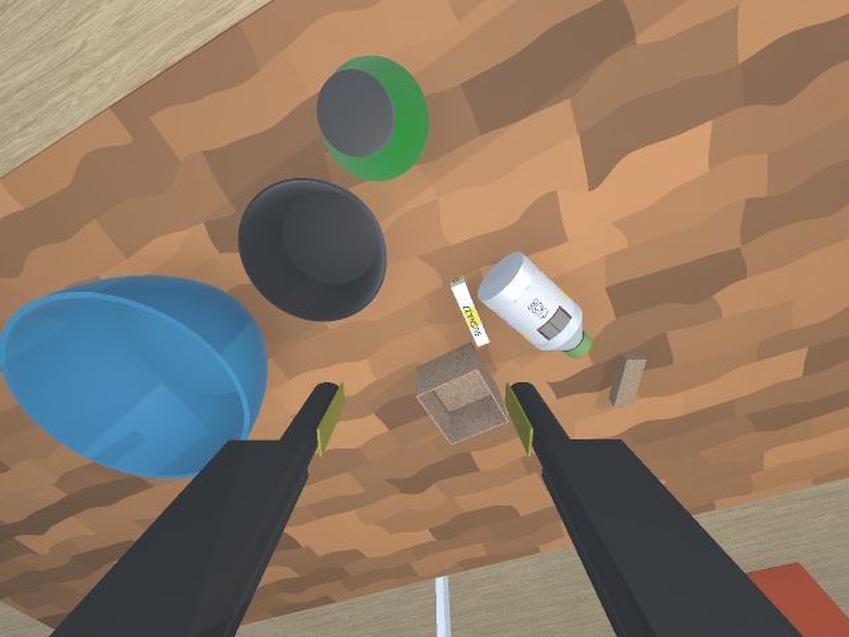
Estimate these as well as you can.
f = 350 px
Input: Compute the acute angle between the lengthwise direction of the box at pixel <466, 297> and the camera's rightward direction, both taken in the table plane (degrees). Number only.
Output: 66
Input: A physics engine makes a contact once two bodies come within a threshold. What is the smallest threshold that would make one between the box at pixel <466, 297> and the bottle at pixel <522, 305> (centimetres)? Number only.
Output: 0.7
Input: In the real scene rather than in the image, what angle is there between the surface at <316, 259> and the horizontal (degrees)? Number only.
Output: 0
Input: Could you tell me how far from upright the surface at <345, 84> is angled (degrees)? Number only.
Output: 90
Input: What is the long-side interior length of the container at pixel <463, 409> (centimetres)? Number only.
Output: 7.9
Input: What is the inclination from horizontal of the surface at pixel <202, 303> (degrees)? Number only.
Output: 79
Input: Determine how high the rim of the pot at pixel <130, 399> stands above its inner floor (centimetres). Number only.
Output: 9.7
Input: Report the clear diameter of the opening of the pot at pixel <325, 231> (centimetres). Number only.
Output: 12.0
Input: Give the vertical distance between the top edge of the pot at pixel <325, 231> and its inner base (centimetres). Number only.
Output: 5.6
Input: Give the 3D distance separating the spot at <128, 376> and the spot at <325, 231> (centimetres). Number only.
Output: 28.9
